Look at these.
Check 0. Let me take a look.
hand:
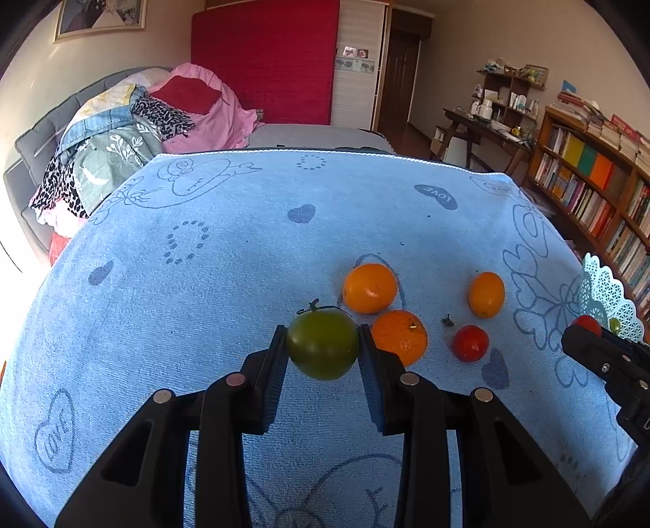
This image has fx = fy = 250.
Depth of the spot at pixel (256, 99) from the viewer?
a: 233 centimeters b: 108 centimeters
a
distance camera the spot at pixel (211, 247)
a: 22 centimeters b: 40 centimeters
a
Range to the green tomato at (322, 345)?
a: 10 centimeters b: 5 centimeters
a
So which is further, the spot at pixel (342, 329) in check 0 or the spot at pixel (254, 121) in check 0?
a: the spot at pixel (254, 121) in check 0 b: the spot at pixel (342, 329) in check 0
a
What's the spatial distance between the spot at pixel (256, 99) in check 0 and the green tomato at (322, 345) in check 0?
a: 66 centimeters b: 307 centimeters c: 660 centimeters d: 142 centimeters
b
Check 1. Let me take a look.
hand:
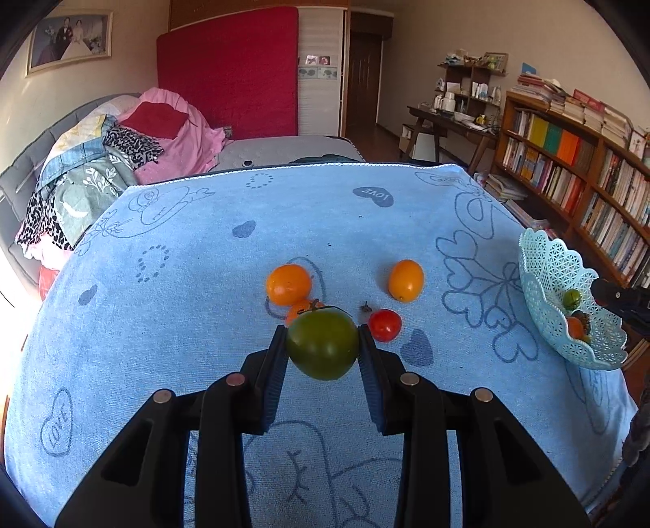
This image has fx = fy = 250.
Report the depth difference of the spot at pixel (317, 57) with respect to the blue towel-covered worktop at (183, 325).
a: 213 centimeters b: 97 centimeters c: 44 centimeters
a
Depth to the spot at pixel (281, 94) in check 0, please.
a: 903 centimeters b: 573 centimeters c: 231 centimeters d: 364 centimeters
c
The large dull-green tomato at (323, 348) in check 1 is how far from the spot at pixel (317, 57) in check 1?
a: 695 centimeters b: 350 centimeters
b
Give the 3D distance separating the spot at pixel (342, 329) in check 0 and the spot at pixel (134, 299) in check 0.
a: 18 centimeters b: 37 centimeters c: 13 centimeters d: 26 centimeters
a
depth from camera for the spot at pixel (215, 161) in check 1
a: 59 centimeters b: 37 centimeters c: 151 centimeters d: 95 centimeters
c
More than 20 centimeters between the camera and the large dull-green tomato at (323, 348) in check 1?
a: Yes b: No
b
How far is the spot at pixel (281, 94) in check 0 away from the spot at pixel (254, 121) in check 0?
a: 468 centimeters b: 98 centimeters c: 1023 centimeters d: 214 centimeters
b
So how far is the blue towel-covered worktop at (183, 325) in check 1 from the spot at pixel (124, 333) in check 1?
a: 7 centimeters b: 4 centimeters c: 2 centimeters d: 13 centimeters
a
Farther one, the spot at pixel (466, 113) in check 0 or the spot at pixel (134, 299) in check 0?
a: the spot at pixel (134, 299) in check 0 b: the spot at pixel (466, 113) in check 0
b
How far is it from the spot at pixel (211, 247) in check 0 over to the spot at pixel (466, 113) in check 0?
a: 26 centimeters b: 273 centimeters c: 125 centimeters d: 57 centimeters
b
